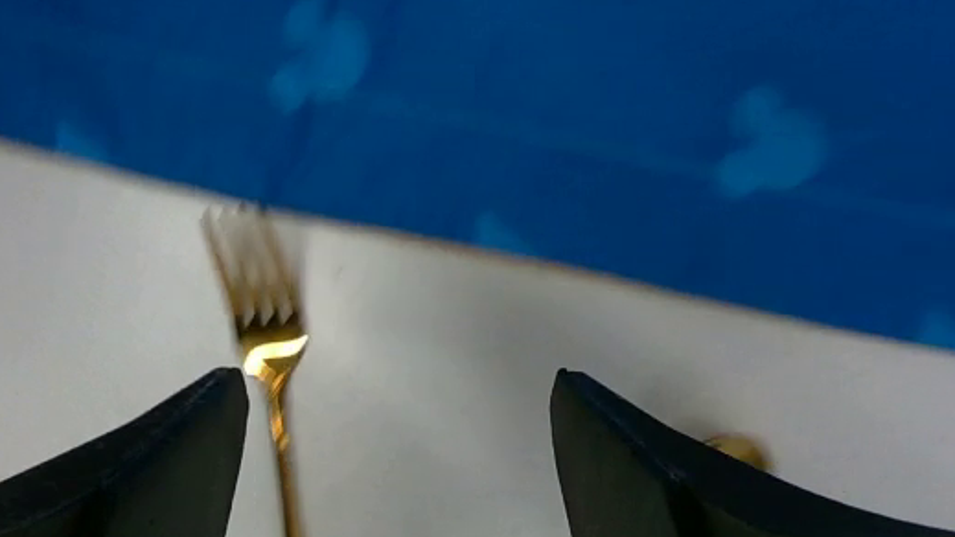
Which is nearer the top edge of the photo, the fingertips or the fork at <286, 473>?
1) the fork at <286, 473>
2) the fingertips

2) the fingertips

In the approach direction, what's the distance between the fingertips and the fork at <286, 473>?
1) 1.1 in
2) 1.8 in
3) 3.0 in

2) 1.8 in

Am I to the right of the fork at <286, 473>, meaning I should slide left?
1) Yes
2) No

1) Yes

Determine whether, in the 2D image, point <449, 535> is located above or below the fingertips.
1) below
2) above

1) below

